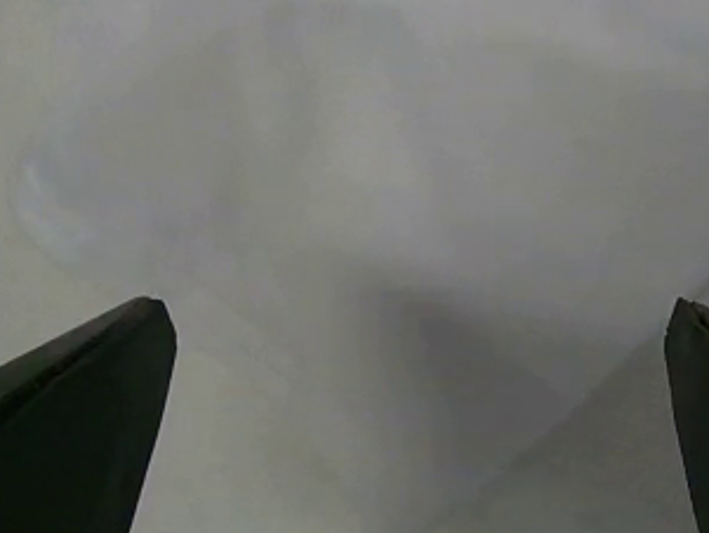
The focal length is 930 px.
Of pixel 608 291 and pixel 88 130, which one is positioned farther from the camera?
pixel 88 130

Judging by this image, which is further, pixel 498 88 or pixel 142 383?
pixel 498 88

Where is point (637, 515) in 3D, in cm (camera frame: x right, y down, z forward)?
(6.8, 6.0, 21.9)

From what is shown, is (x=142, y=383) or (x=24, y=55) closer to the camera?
(x=142, y=383)

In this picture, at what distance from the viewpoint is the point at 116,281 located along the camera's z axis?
0.857 ft

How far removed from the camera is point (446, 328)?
0.23 m

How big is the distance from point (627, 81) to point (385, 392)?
0.324 ft

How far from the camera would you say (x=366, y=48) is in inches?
8.42

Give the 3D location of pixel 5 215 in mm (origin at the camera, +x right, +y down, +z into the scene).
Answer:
(-97, -15, 270)

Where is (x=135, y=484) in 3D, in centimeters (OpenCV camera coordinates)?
(-3.2, 3.2, 14.1)

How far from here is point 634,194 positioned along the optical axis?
7.80 inches

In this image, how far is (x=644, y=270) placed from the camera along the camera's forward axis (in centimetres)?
20.2

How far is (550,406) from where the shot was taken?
0.723 feet

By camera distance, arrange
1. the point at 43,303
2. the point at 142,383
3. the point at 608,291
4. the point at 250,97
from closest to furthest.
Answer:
the point at 142,383 → the point at 608,291 → the point at 250,97 → the point at 43,303

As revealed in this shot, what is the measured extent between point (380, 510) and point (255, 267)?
0.236 feet

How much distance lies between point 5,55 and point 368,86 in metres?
0.10

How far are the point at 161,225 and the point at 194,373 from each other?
0.04 m

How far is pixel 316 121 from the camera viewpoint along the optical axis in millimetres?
224

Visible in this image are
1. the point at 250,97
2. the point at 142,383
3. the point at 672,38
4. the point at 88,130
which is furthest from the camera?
the point at 88,130

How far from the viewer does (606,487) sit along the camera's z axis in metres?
0.22

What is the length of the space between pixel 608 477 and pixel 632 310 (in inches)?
1.69

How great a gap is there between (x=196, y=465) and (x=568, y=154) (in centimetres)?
13.9

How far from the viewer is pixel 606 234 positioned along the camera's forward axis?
20.3 cm
